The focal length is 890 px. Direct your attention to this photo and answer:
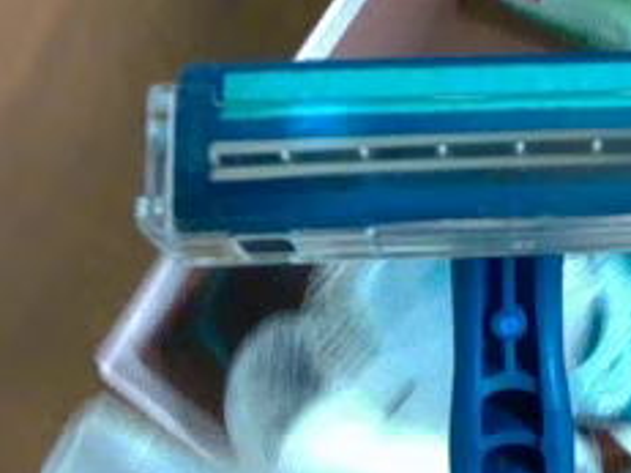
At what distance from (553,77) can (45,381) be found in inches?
11.19

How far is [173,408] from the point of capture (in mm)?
208

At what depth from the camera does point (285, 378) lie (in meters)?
0.177

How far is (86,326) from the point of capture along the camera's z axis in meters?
0.318

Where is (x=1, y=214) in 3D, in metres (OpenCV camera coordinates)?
(-0.100, -0.006, 0.323)

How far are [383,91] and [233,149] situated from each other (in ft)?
0.040

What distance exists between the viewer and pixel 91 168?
311 mm

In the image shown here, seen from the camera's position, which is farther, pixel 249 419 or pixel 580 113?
pixel 249 419

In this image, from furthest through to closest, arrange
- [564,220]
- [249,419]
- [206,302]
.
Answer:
[206,302] > [249,419] > [564,220]

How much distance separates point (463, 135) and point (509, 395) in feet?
0.076

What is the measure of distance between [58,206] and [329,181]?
0.851 ft

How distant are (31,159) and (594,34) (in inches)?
7.33

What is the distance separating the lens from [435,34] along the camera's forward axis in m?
0.266

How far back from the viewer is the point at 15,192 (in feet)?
1.052

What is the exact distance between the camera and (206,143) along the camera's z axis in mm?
72

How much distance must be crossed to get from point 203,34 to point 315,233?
0.772ft

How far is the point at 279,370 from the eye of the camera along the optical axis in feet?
0.587

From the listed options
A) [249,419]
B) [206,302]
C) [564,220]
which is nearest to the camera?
[564,220]

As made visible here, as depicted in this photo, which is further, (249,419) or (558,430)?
(249,419)

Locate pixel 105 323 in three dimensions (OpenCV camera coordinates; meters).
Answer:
(-0.067, 0.030, 0.316)

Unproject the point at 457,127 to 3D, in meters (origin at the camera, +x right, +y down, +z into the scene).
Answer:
(0.011, -0.009, 0.069)

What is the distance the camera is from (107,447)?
0.412 feet
